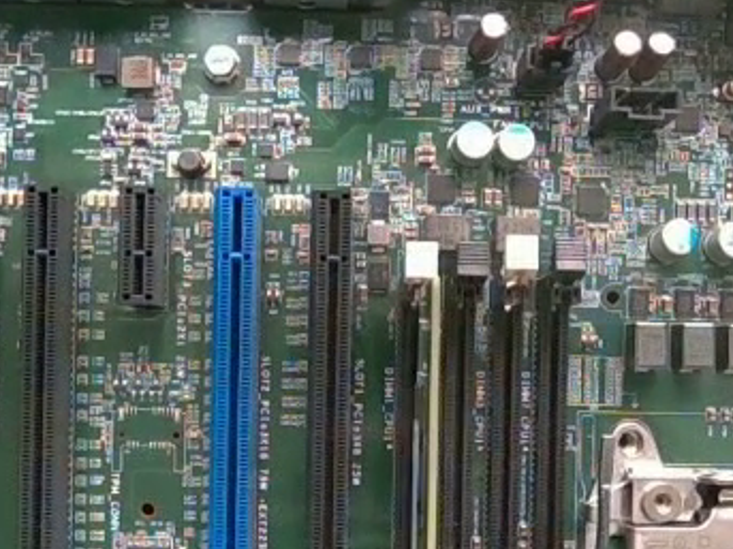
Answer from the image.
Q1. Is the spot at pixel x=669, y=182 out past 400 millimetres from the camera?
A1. No.

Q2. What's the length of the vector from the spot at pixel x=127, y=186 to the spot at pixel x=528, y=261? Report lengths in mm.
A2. About 85 millimetres.

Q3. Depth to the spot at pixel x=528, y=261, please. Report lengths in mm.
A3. About 172 millimetres.

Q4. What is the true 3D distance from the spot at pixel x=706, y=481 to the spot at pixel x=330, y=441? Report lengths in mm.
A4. About 84 millimetres.

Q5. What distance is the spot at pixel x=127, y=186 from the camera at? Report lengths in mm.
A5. About 181 millimetres.

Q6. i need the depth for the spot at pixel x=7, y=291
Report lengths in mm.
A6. About 187 millimetres.

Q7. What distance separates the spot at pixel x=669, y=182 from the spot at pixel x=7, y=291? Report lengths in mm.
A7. About 151 millimetres.

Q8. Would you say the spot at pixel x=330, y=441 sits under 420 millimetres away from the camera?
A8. Yes.

